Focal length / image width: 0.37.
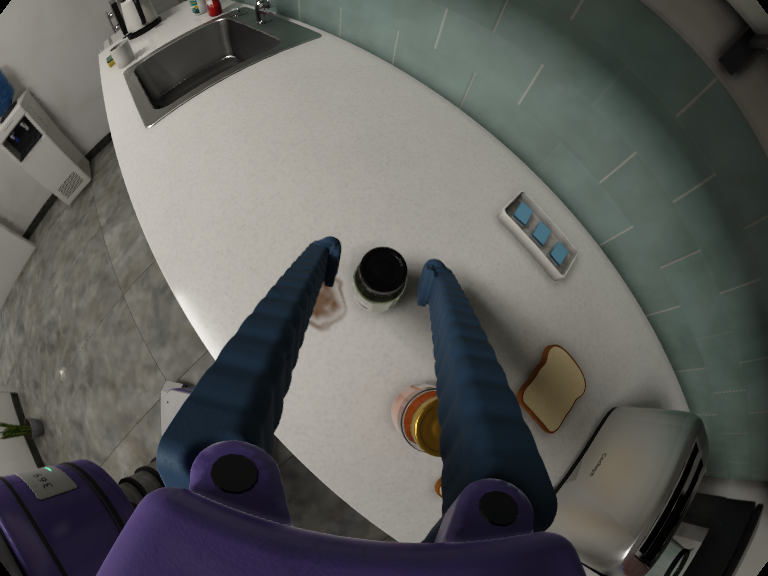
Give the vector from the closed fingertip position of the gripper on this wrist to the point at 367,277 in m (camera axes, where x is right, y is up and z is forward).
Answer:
(-0.012, -0.008, -0.020)

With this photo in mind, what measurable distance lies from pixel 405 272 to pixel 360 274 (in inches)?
1.80

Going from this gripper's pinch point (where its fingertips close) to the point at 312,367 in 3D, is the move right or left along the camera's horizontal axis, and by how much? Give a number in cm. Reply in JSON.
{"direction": "left", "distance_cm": 8.5}

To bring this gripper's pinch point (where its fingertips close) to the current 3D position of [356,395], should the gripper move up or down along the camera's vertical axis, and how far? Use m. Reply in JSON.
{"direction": "down", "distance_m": 0.152}

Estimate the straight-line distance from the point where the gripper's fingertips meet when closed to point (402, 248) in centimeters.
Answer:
10.2

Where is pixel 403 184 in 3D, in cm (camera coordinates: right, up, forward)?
(3.0, 16.1, 42.2)

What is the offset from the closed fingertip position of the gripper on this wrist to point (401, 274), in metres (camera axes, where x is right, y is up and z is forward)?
(0.022, -0.005, -0.015)

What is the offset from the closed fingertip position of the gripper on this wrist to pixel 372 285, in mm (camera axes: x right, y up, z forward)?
(-7, -16, -22)

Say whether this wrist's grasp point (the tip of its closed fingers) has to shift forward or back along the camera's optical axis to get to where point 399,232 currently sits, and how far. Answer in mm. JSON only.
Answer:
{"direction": "forward", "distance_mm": 96}

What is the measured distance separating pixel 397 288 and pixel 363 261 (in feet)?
0.144

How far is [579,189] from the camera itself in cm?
41.4

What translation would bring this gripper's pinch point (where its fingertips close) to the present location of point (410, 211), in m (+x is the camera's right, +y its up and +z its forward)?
(0.044, 0.095, 0.108)

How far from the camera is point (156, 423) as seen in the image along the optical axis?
39.08 inches

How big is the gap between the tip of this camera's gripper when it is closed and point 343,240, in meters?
0.108

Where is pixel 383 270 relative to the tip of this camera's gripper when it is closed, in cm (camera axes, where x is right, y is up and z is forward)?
(0.4, -0.1, -1.6)

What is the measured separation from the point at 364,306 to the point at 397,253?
0.084 m

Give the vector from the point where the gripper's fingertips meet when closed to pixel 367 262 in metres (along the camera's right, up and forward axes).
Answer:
(-0.012, 0.007, -0.015)

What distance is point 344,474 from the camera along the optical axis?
304 millimetres

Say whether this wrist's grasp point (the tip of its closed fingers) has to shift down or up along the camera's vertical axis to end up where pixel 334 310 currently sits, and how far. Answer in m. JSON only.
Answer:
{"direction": "down", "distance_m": 0.048}

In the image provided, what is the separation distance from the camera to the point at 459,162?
17.74 inches
